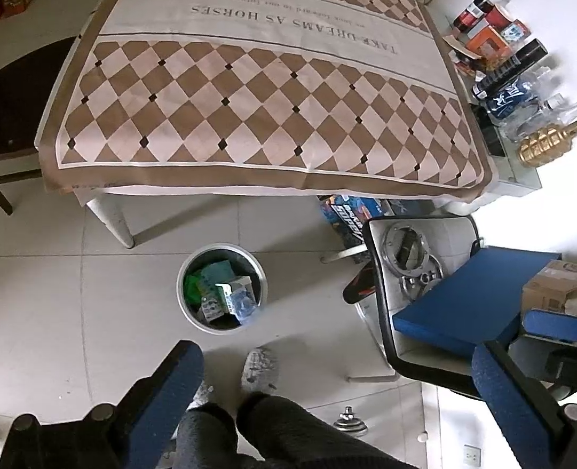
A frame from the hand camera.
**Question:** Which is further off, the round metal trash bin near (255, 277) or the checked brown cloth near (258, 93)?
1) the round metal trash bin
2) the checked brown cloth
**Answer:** 1

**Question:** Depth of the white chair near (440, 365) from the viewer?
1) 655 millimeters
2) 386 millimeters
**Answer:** 1

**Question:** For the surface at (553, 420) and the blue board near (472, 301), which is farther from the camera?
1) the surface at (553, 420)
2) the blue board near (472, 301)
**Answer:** 2

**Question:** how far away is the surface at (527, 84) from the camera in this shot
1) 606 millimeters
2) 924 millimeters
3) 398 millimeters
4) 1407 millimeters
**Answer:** 1

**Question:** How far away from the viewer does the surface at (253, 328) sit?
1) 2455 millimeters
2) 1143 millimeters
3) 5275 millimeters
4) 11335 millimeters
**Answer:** 2

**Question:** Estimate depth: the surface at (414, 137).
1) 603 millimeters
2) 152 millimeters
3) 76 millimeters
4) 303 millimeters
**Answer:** 1

